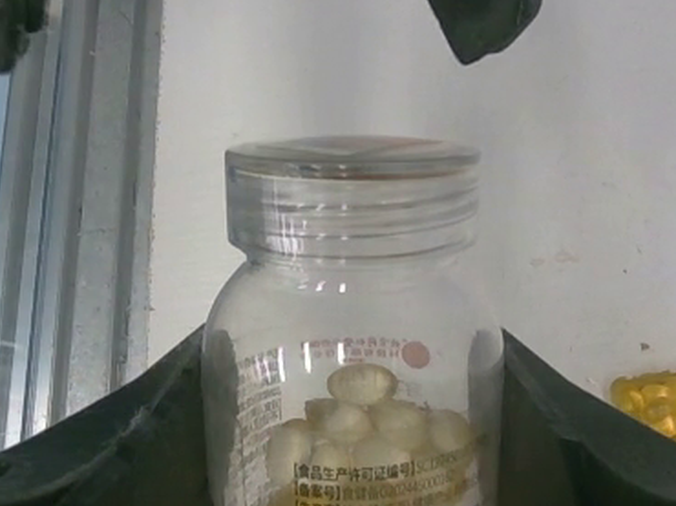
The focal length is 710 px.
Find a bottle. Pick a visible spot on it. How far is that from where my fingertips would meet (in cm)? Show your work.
Where the fingertips would meet: at (355, 341), depth ≈ 14.9 cm
Bottle: at (353, 347), depth ≈ 10.1 cm
Forward = object depth - fingertip depth = 10.1 - 14.9 = -4.8 cm
Right of the fingertips ≈ 0.0 cm
Down from the fingertips ≈ -0.5 cm
Distance = √(forward² + right² + down²) = √((-4.8)² + 0.0² + (-0.5)²) = 4.8 cm
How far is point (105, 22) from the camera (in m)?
0.405
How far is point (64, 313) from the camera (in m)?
0.355
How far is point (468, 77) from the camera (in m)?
0.364
